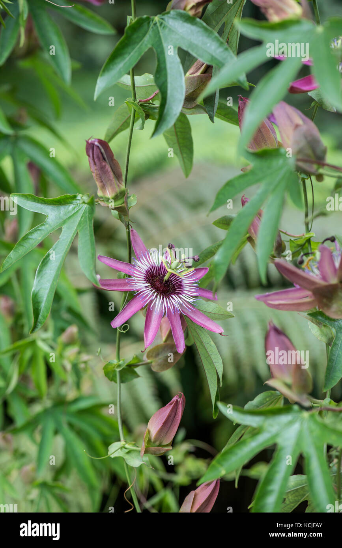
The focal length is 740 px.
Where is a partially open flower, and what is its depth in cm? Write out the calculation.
Pixel: (286, 366)
Endpoints: (269, 323), (303, 404)
Span in the image = √((303 − 269)² + (404 − 323)²) = 88 px
Actual span ≈ 5.6 cm
Depth = focal length × actual span ÷ span in the image = 740 × 5.6 ÷ 88 = 47.1 cm
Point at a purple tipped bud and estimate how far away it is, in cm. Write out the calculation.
Pixel: (163, 427)
Endpoints: (142, 455), (182, 394)
Span in the image = √((182 − 142)² + (455 − 394)²) = 73 px
Actual span ≈ 5.2 cm
Depth = focal length × actual span ÷ span in the image = 740 × 5.2 ÷ 73 = 52.7 cm
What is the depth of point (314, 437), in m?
0.429
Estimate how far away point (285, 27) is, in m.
0.396
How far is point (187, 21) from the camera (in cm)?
46.6
